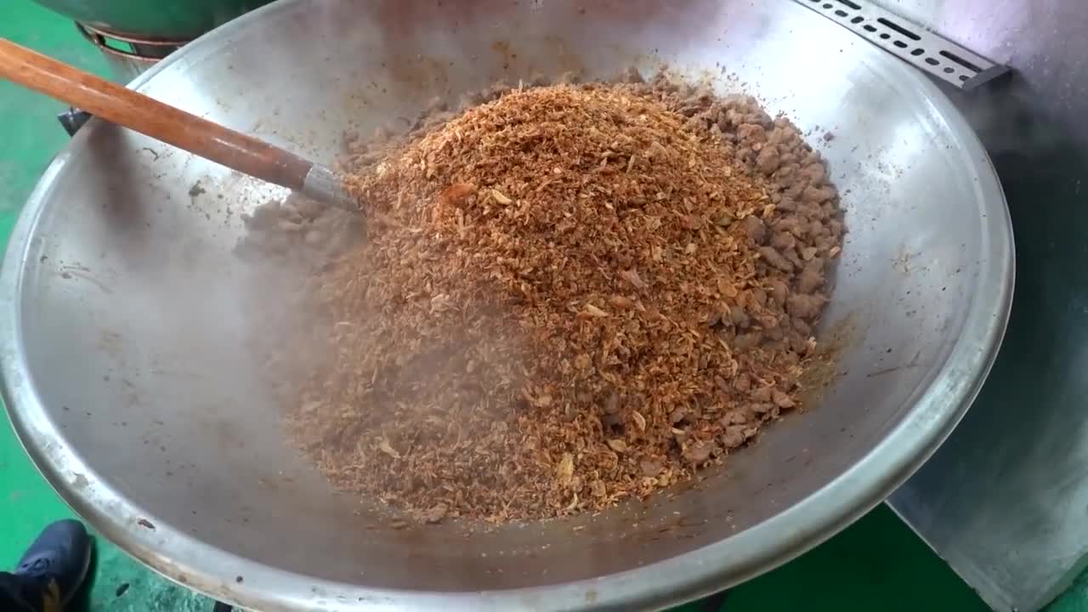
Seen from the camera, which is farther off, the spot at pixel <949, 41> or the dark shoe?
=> The dark shoe
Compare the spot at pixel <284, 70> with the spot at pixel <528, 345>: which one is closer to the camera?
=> The spot at pixel <528, 345>
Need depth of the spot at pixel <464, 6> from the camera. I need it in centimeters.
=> About 114.2cm
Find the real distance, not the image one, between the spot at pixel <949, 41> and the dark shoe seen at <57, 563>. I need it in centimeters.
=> About 120.6cm
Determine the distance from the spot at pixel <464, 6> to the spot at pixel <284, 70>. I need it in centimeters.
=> About 21.9cm
